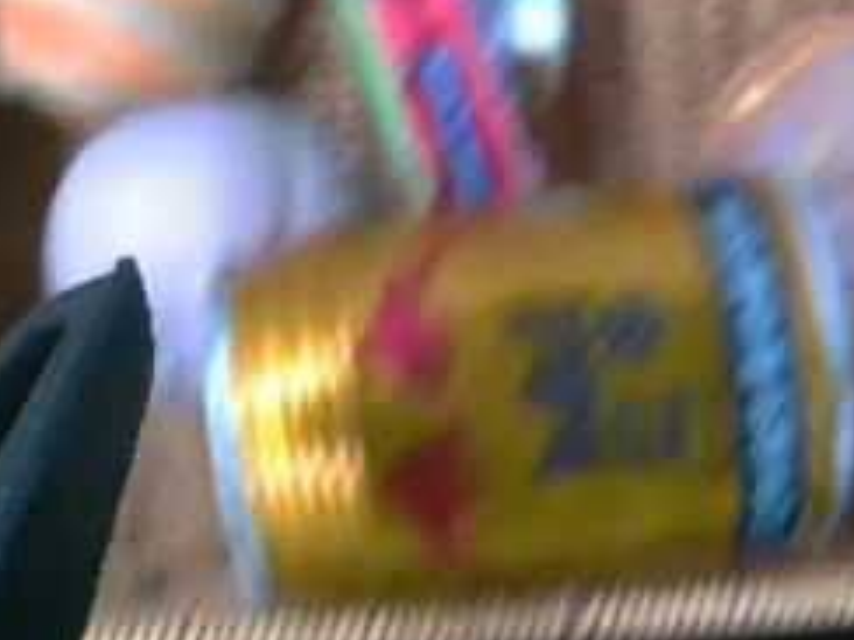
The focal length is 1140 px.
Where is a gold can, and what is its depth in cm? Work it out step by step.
Location: (533, 393)
Edges: (212, 432), (851, 352)
Size in the image = √((851 − 212)² + (432 − 352)²) = 644 px
Physical size ≈ 10.0 cm
Depth = focal length × physical size / size in the image = 1140 × 10.0 / 644 = 17.7 cm
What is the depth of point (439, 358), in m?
0.17
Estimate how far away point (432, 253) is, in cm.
18.0
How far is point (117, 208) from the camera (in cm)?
21.2
